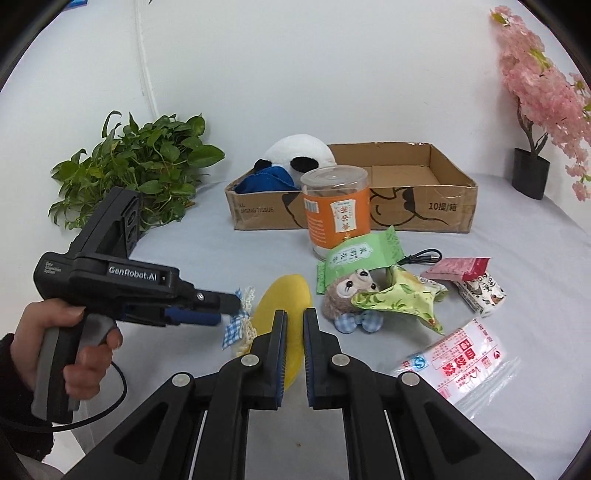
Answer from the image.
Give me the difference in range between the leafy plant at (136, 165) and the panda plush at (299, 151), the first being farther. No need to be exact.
Approximately 7 centimetres
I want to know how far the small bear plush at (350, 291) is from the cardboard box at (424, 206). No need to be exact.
Approximately 19 centimetres
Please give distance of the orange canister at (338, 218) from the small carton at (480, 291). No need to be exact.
Approximately 18 centimetres
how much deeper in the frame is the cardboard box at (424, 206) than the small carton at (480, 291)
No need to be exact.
Approximately 10 centimetres
